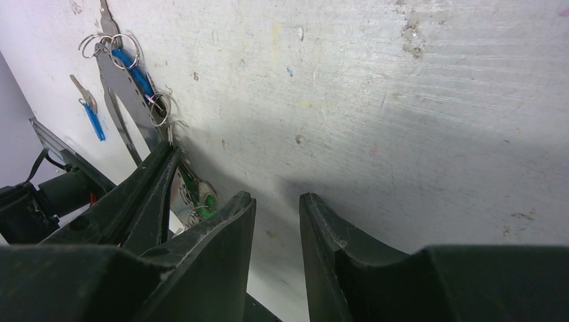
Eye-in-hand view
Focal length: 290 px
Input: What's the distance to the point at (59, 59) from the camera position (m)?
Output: 0.328
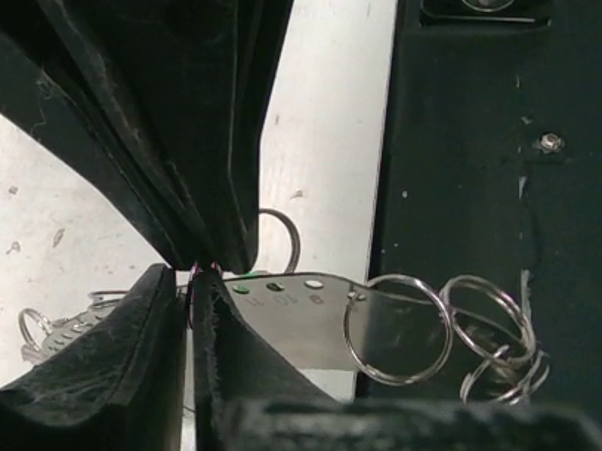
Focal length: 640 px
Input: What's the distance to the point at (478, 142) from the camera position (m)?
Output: 0.336
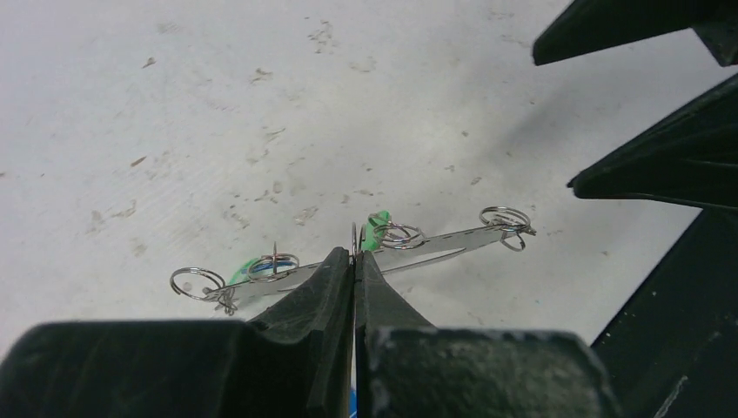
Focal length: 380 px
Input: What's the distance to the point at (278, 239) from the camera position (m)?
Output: 0.293
